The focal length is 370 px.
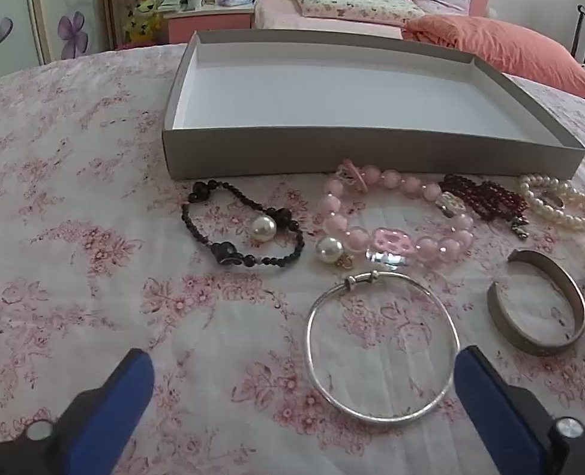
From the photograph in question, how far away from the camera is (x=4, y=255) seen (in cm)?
16.5

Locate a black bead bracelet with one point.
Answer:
(241, 232)

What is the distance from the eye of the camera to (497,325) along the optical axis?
0.157 m

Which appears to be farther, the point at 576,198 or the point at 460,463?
the point at 576,198

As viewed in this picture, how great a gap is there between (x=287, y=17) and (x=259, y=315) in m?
1.741

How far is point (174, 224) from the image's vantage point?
19.0 cm

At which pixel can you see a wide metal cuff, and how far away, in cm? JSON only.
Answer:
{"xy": [576, 297], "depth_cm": 16.6}

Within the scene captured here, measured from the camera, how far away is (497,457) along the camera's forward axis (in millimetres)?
71

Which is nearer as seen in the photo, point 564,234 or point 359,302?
point 359,302

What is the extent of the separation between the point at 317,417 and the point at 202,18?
6.459ft

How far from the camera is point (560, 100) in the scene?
42.3cm

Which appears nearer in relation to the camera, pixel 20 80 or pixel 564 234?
pixel 564 234

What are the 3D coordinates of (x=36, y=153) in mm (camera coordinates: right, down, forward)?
(-200, -67, 232)

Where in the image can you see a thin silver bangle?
[390, 420]

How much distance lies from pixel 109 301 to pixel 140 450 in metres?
0.070

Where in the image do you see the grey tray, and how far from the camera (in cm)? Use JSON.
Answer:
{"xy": [348, 154], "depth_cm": 21.3}

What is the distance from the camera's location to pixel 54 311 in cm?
14.7

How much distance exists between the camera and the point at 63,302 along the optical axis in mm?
150

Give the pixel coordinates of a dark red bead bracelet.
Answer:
(483,198)

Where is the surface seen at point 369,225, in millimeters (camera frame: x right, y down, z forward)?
(42, -7, 198)

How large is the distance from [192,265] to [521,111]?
0.346 metres

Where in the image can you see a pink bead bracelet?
(397, 219)

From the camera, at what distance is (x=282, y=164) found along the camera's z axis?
213 millimetres
